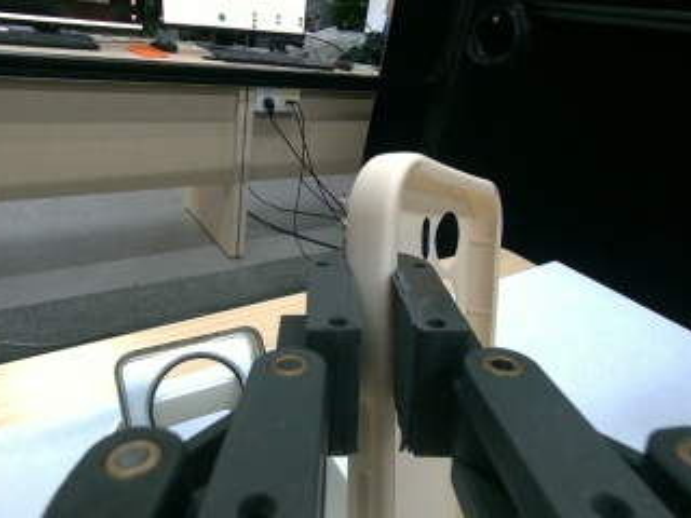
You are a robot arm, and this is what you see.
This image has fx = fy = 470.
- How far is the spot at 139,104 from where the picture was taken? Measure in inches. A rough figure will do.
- 56 inches, roughly.
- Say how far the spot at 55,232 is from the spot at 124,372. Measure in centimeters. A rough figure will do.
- It comes to 199 centimeters.
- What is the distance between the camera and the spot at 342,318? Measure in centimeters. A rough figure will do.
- 8 centimeters, roughly.
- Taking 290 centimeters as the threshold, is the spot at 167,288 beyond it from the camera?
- no
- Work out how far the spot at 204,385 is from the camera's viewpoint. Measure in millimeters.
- Depth: 256 millimeters.
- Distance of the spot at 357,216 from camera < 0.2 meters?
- yes
